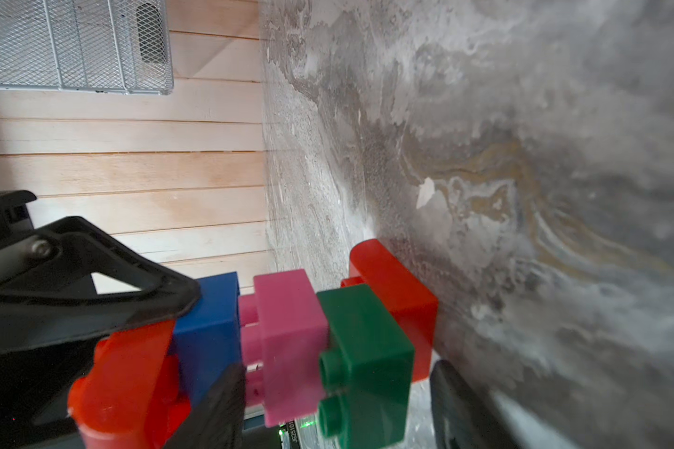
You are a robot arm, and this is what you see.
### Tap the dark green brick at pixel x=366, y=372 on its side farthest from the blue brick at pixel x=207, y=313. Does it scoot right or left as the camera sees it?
Left

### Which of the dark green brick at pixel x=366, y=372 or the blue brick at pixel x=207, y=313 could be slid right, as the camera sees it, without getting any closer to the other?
The dark green brick

